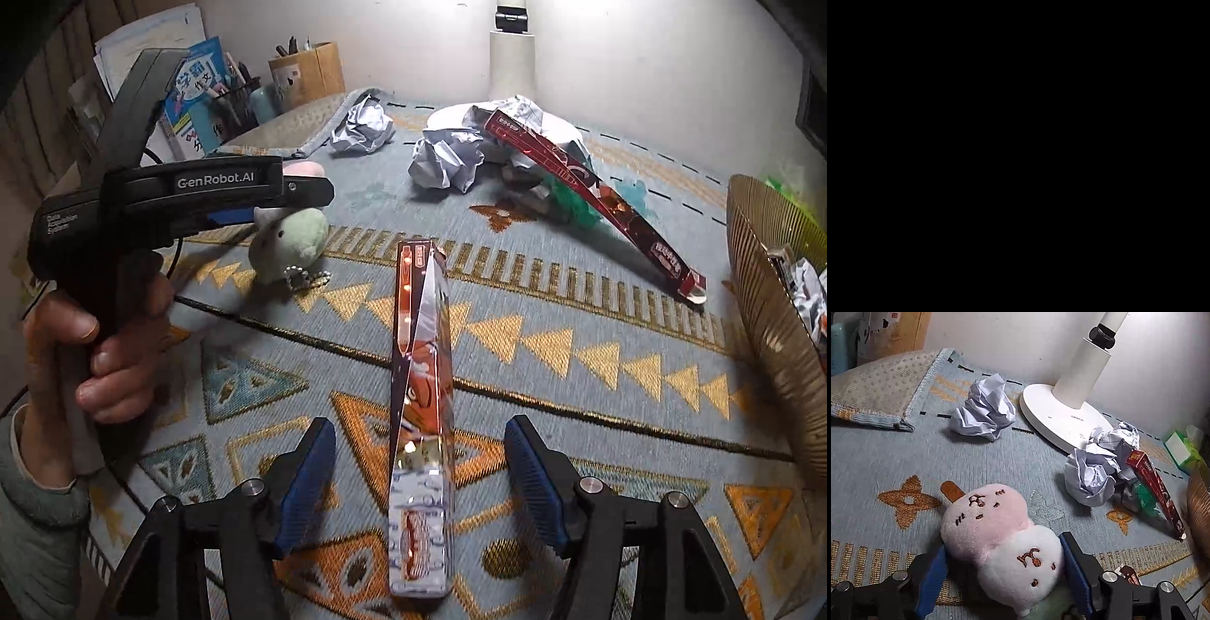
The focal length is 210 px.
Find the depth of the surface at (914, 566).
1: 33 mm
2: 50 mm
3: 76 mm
3
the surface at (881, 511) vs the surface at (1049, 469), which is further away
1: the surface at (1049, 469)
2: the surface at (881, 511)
1
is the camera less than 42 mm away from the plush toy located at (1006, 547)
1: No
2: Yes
1
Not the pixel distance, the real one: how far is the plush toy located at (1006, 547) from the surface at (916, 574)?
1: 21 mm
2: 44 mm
2
